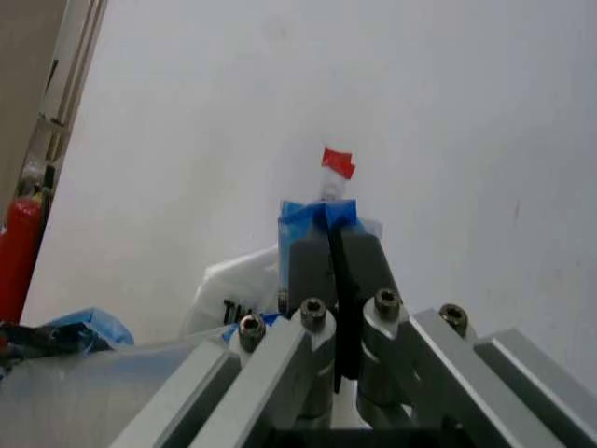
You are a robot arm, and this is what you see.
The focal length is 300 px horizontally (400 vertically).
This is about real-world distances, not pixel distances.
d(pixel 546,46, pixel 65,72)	407.1 cm
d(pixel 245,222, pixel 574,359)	49.2 cm
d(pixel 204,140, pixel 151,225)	18.6 cm
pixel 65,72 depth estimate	318.2 cm
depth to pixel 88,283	72.5 cm
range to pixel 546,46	41.6 cm
